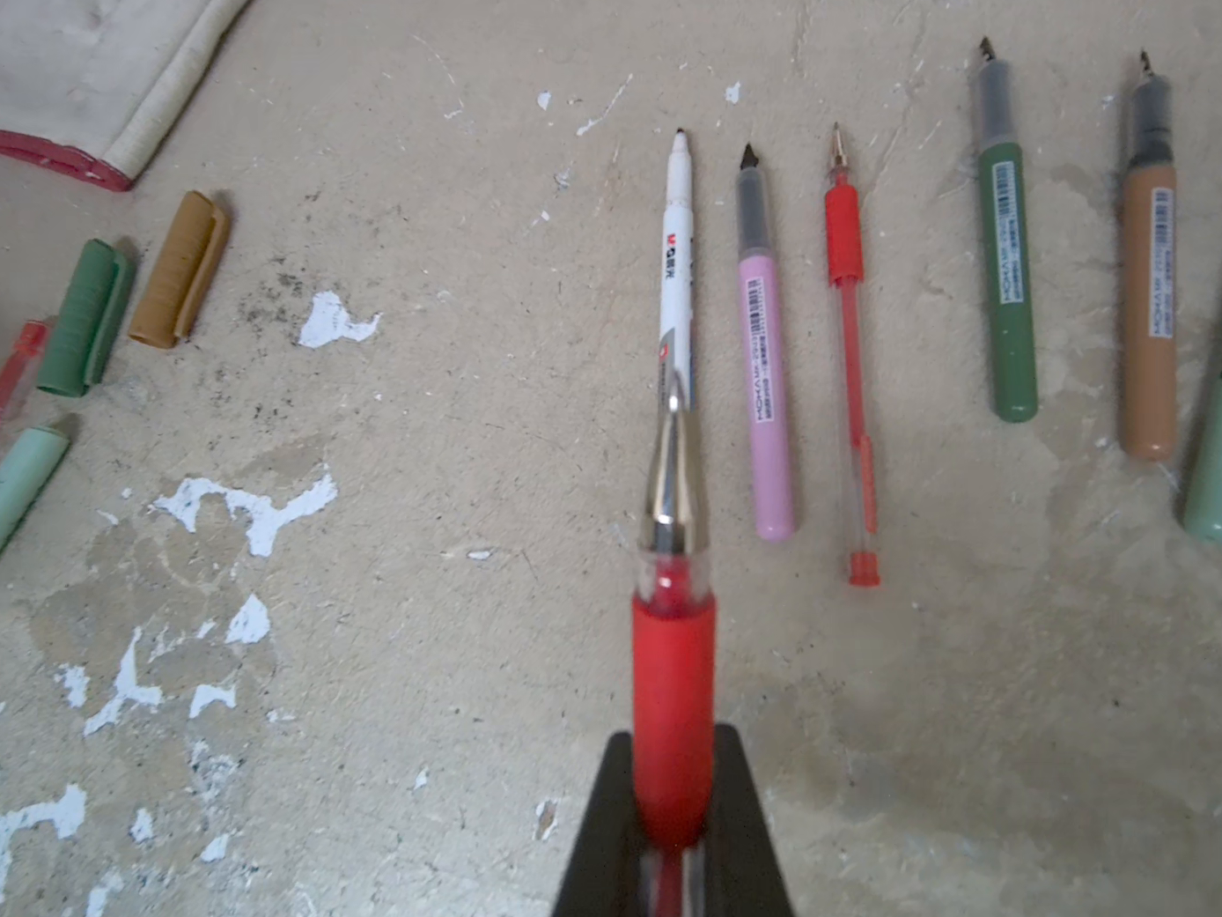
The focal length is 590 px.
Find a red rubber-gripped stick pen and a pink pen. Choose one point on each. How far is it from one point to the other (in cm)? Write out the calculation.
Red rubber-gripped stick pen: at (672, 590), depth ≈ 7.1 cm
Pink pen: at (760, 292), depth ≈ 17.8 cm
Difference across the image ≈ 6.4 cm
Depth difference = 17.8 - 7.1 = 10.7 cm
Straight-line distance = √(difference across the image² + depth difference²) = √(6.4² + 10.7²) = 12.5 cm
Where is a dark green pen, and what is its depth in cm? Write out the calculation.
Location: (1001, 153)
Edge pixels: (991, 43), (1018, 421)
Size in pixels = √((1018 - 991)² + (421 - 43)²) = 379 px
True size ≈ 12.0 cm
Depth = focal length × true size / size in pixels = 590 × 12.0 / 379 = 18.7 cm
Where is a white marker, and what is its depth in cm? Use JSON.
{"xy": [678, 197], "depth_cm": 19.4}
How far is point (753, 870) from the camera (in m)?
0.067
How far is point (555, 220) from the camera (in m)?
0.209
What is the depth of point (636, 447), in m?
0.183
